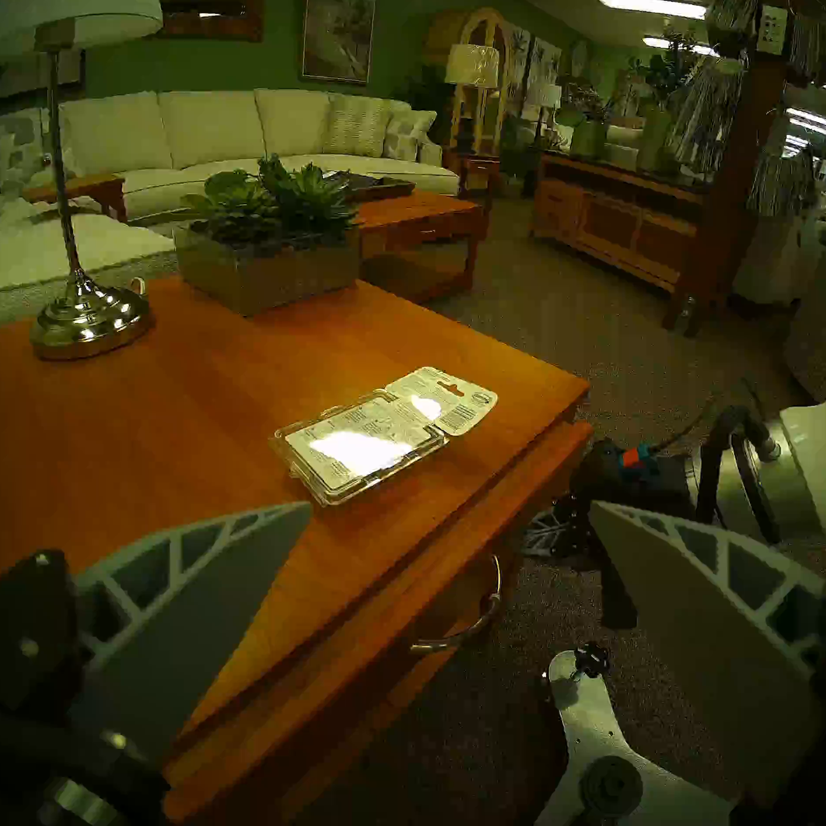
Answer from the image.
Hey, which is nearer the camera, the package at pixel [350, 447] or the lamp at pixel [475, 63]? the package
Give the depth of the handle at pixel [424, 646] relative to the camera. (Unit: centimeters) approx. 28.5 centimeters
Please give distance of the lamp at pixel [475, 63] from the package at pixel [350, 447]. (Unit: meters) approx. 3.228 meters
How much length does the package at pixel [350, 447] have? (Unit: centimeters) approx. 17.6 centimeters
